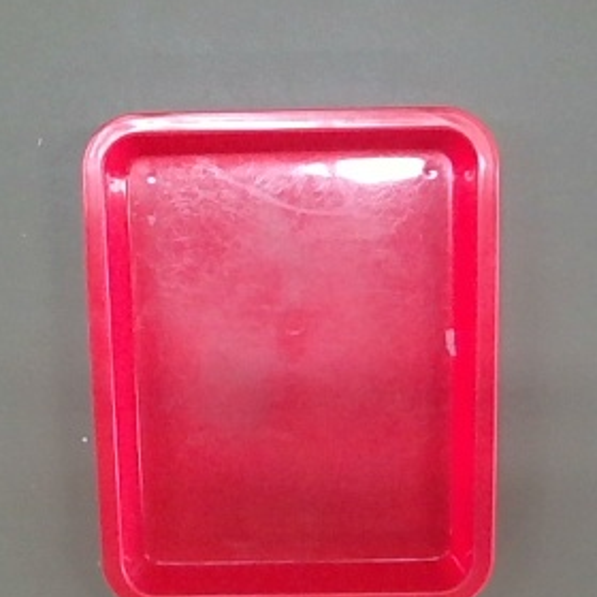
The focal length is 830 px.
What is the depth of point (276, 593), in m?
0.56
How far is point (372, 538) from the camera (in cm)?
58.3
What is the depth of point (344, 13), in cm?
54.0
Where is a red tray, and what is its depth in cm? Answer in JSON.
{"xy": [293, 267], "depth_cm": 56.1}
